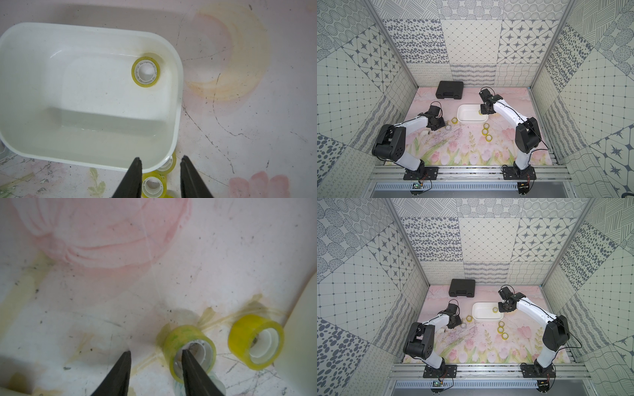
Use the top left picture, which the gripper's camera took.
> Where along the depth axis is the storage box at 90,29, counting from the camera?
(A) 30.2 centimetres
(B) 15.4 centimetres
B
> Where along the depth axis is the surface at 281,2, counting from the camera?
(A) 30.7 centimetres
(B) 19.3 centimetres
B
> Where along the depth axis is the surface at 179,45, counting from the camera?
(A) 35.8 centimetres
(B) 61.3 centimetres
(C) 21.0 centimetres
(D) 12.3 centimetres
C
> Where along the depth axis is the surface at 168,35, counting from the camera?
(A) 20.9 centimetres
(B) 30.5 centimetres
A
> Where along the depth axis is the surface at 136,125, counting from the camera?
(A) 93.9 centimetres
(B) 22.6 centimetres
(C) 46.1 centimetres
B
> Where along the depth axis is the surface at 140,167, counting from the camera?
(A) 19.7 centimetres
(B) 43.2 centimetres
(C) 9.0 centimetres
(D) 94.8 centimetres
C
